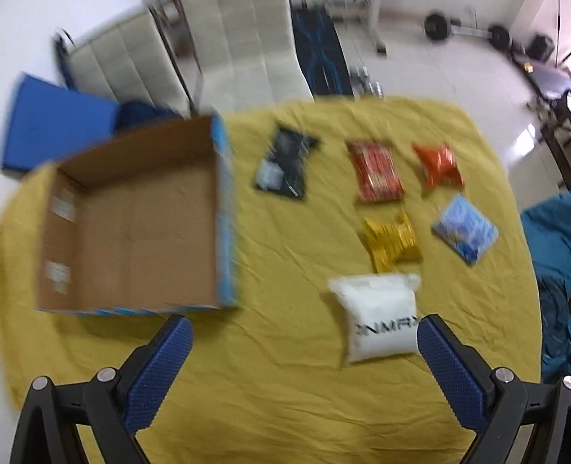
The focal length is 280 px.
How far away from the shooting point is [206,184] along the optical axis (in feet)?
1.387

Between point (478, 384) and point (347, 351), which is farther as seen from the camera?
point (347, 351)

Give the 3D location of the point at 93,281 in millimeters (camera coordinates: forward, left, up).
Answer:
(392, 340, -85)

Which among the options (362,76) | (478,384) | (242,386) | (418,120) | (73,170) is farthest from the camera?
(362,76)

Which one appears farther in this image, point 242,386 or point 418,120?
point 418,120

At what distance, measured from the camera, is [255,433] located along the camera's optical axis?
312 mm

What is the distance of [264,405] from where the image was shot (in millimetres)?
324

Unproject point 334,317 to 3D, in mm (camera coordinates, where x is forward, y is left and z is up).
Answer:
(357, -66, -116)

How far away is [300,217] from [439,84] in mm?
1711

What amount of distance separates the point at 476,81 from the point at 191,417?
2.336m

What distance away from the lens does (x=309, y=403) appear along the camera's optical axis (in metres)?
0.322

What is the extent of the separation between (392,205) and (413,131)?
163 mm

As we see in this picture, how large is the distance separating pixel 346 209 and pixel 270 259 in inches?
5.29

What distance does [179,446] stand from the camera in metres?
0.304

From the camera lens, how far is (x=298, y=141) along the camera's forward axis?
16.84 inches

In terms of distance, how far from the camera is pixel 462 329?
1.082ft

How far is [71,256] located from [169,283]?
0.220 metres

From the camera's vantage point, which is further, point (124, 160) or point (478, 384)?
point (124, 160)

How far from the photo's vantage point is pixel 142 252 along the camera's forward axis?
0.401m

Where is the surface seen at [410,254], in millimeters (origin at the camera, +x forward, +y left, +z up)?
(364, -179, -32)

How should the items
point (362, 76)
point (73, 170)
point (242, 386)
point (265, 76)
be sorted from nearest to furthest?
point (242, 386) → point (73, 170) → point (265, 76) → point (362, 76)

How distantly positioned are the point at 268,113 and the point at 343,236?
0.835 ft

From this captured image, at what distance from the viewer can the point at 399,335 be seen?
0.310 m
